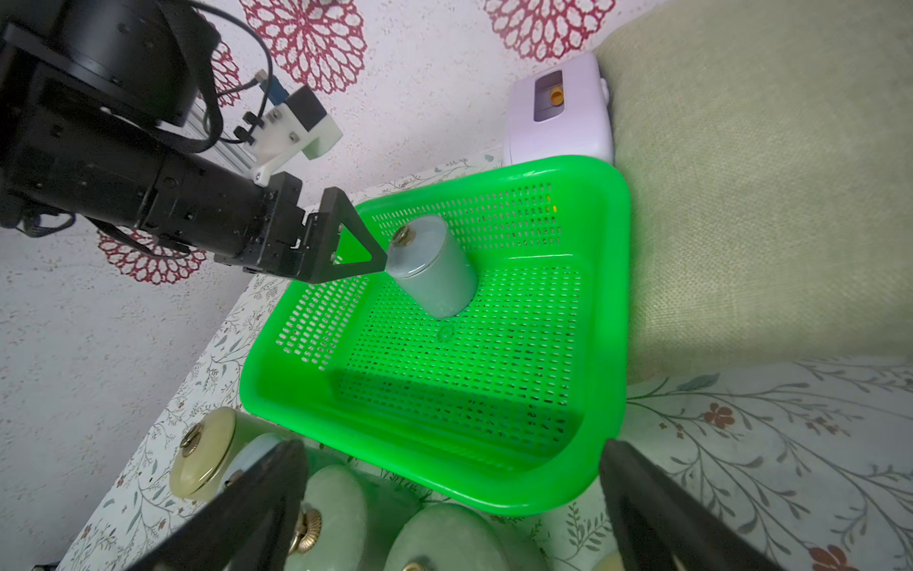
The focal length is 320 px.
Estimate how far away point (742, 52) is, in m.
0.219
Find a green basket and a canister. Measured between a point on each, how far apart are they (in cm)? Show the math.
Green basket: at (480, 401), depth ≈ 30.6 cm
Canister: at (429, 266), depth ≈ 31.4 cm
Gap across the image ≈ 13.0 cm
Depth gap = 31.4 − 30.6 = 0.8 cm
Straight-line distance = √(gap across the image² + depth gap²) = √(13.0² + 0.8²) = 13.0 cm
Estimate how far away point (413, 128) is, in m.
0.607
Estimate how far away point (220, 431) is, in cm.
32.4
